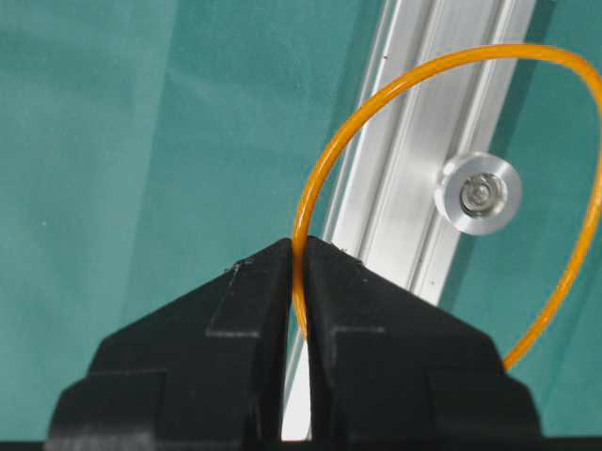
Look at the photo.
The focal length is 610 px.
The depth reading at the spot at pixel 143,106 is 28.3 cm.
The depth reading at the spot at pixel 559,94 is 30.0 cm.
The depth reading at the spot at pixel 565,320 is 34.0 cm.
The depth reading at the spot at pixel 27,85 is 27.5 cm.
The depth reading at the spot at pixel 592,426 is 36.6 cm.
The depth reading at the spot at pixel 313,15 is 27.8 cm.
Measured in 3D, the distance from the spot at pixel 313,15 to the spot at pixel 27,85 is 13.3 cm.
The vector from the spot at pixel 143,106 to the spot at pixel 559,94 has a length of 20.1 cm.
